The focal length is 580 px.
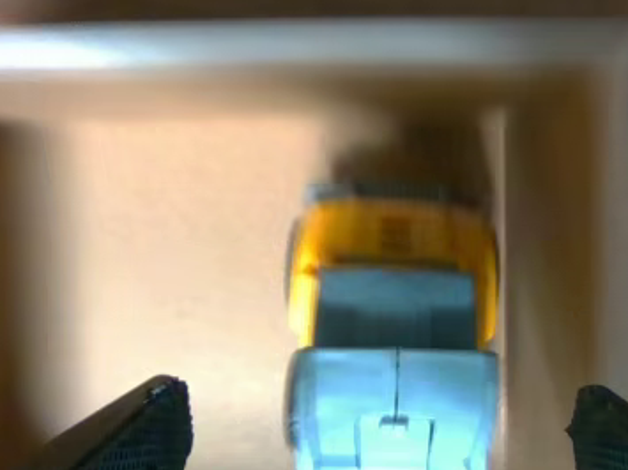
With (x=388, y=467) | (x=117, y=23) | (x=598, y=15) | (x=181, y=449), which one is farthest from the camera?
(x=117, y=23)

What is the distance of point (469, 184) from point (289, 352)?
0.087m

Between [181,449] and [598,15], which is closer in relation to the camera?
[181,449]

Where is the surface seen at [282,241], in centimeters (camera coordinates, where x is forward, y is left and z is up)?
(20.5, 1.1, -0.2)

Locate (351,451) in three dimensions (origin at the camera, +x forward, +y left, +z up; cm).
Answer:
(12.7, -0.8, -4.7)

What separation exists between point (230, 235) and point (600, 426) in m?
0.147

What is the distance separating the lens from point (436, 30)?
0.195m

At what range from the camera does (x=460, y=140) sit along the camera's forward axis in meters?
0.195

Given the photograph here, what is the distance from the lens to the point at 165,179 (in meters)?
0.208

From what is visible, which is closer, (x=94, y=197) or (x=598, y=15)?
(x=598, y=15)

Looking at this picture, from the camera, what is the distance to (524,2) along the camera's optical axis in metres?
0.190

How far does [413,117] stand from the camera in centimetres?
19.7

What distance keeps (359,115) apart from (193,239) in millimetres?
73

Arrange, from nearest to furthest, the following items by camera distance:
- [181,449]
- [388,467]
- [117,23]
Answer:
[181,449] < [388,467] < [117,23]

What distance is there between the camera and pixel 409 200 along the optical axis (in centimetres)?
15.6

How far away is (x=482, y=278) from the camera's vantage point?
5.81 inches

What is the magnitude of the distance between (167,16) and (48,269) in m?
0.099

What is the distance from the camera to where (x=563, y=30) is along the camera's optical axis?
18.9cm

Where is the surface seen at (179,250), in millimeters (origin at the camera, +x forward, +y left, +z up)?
(210, 47, -5)

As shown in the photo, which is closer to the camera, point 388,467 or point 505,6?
point 388,467

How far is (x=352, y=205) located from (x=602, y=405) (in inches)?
3.49

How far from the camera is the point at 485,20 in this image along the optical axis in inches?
7.56

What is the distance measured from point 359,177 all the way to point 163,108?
0.068 m
